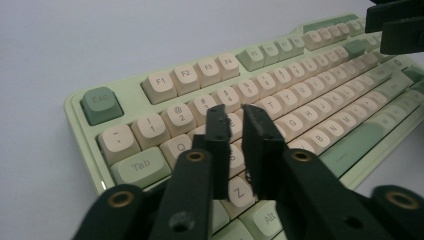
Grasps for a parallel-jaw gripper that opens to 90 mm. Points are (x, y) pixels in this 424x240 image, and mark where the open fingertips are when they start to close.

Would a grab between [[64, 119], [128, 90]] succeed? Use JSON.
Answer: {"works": true}

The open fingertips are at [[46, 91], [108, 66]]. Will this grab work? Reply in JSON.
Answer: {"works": false, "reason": "misses"}

